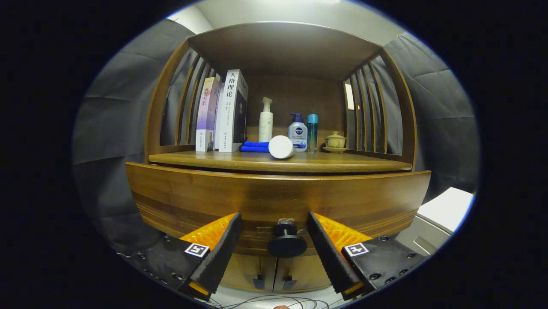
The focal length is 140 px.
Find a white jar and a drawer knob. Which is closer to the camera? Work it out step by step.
White jar: pixel (281, 146), depth: about 20.9 cm
Drawer knob: pixel (287, 241), depth: about 10.9 cm
Depths: 10.9 < 20.9
Closer to the camera: drawer knob
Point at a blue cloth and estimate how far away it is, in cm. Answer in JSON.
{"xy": [255, 148], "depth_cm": 36.8}
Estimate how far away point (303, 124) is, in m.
0.43
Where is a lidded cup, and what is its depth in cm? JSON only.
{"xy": [335, 140], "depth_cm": 44.5}
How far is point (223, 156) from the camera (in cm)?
23.3
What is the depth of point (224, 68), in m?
0.42
